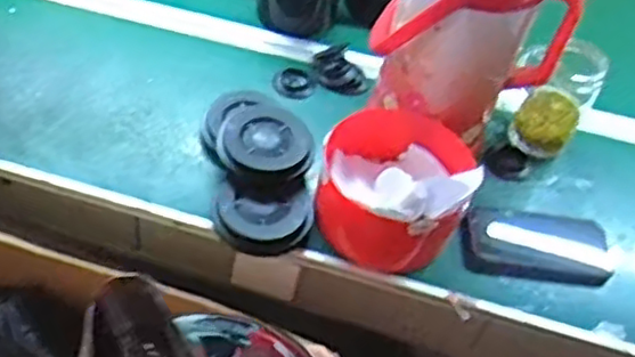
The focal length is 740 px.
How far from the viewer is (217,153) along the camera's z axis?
93.3 centimetres

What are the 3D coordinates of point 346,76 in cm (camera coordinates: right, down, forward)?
(4.0, -15.2, 109.6)

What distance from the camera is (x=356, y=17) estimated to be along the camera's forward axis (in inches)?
47.39

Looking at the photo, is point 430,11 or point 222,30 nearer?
point 430,11

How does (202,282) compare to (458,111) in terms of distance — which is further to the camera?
(202,282)

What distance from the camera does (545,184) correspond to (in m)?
1.04

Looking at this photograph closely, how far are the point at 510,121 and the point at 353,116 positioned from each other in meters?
0.23

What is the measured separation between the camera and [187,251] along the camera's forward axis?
3.377 ft

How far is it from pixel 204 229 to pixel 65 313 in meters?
0.21

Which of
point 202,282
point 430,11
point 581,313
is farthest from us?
point 202,282

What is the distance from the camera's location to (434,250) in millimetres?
920

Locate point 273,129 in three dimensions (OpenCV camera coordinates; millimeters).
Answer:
(-60, -65, 958)

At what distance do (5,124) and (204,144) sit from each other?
28.5 centimetres

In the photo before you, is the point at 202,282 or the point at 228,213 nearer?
the point at 228,213

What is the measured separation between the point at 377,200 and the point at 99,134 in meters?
0.40

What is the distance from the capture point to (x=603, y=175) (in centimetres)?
105.0

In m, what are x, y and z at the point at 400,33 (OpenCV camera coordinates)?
(0.098, -0.176, 0.895)

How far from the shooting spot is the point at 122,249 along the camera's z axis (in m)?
1.01

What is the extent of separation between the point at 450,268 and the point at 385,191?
0.16m

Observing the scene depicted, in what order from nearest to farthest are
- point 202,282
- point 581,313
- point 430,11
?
1. point 430,11
2. point 581,313
3. point 202,282

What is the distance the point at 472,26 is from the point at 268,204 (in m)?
0.32

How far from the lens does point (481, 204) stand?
98.5 centimetres

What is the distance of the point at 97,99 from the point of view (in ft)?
3.31
